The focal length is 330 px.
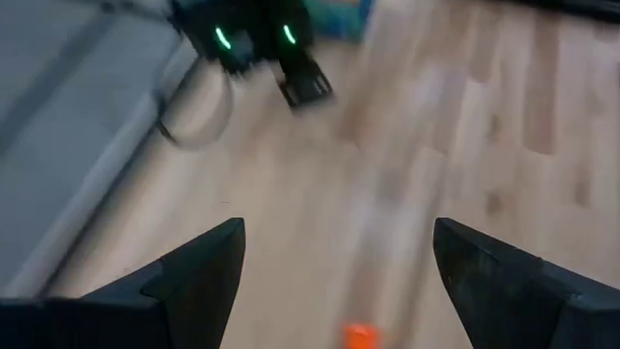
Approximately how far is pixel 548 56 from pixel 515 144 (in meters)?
0.191

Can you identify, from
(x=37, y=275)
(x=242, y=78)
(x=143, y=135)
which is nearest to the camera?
(x=37, y=275)

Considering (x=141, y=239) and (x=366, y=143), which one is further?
(x=366, y=143)

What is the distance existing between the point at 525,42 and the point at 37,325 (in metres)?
0.681

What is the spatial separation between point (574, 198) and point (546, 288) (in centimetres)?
47.4

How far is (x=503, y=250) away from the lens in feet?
0.263

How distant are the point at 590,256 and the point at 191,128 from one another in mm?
546

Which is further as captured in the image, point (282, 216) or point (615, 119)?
point (615, 119)

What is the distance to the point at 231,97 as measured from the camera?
1.635ft

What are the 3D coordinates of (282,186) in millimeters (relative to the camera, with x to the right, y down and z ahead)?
(-36, 16, 437)

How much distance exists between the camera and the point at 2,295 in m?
0.372

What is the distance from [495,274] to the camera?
75 millimetres

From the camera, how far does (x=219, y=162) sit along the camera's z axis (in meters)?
0.453

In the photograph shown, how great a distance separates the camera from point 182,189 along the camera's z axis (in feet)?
1.433

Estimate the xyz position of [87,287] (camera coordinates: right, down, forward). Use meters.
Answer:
(-0.262, 0.133, 0.384)

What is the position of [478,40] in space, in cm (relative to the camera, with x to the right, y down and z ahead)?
(28.1, -22.5, 54.5)

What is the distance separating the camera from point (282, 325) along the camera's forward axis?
1.204 ft

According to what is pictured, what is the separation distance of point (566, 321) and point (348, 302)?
34.1 centimetres

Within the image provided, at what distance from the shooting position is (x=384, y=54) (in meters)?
0.533

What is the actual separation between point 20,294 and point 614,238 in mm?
712

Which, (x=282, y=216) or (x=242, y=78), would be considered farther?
(x=242, y=78)

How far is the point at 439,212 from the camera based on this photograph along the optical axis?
1.378ft

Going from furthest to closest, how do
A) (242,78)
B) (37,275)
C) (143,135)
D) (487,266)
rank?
(242,78) → (143,135) → (37,275) → (487,266)
